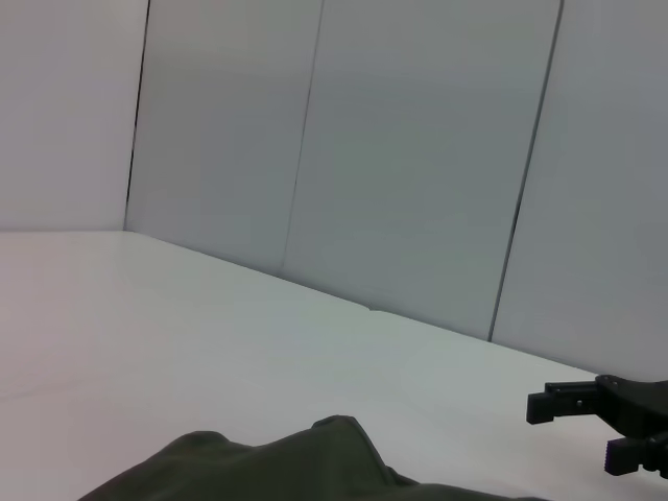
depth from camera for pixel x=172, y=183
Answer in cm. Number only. 122.4
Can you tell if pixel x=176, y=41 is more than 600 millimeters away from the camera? yes
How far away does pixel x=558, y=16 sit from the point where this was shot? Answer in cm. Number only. 84.2
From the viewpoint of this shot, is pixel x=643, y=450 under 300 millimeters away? no
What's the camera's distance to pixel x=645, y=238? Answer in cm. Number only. 81.0
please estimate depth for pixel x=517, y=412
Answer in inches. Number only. 25.8
